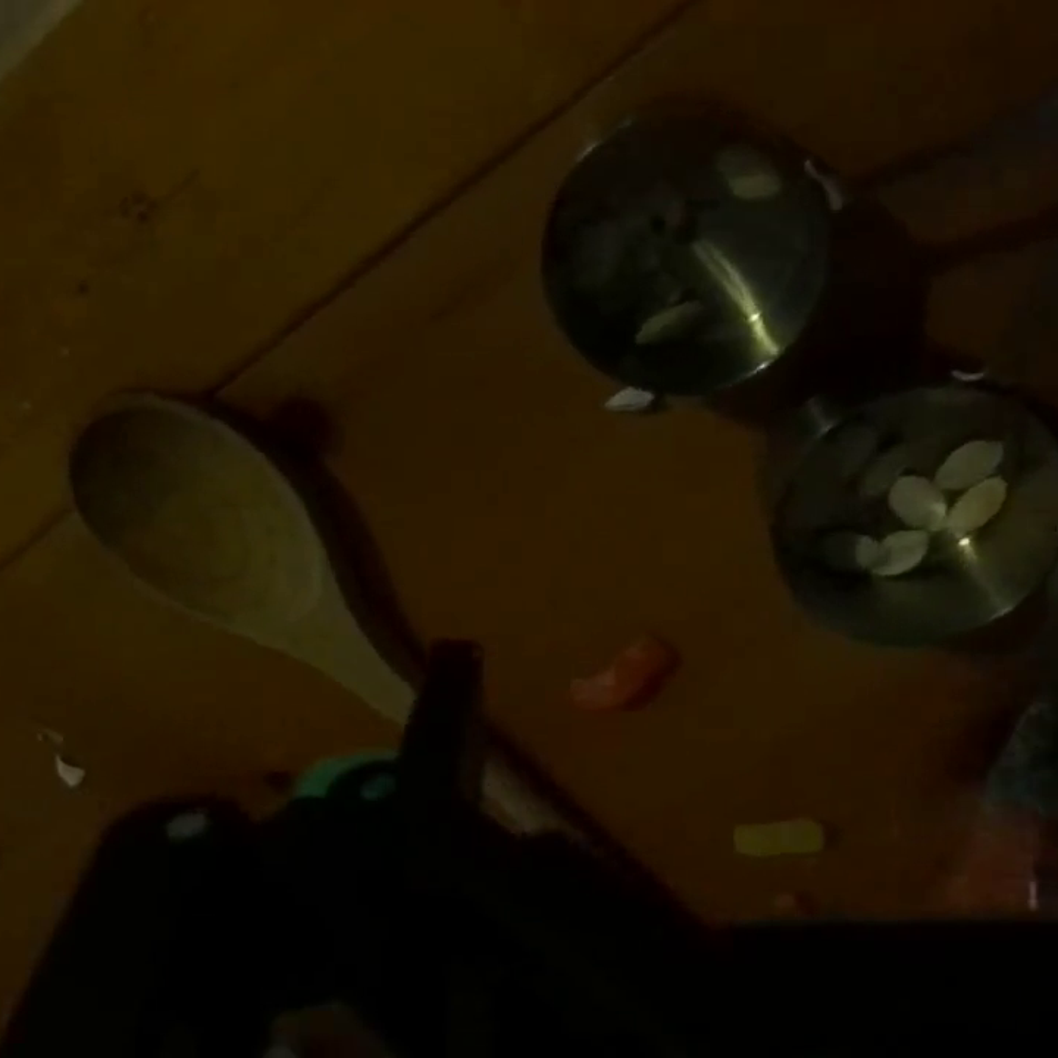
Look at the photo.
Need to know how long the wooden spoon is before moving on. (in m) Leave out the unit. 0.091
